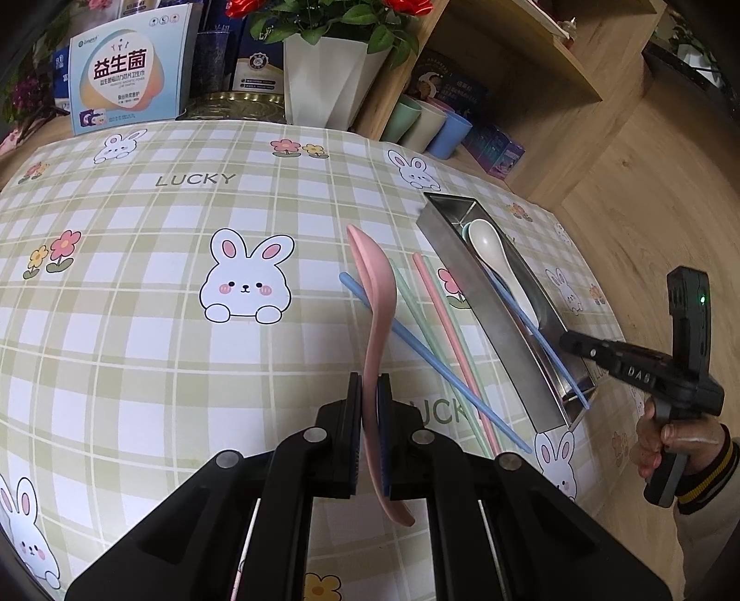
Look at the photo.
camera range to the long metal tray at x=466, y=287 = 27.7 cm
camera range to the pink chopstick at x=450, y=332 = 24.6 cm
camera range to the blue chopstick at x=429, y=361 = 22.0 cm
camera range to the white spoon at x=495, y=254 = 30.6 cm
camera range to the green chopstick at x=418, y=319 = 24.2 cm
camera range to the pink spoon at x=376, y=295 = 12.3 cm
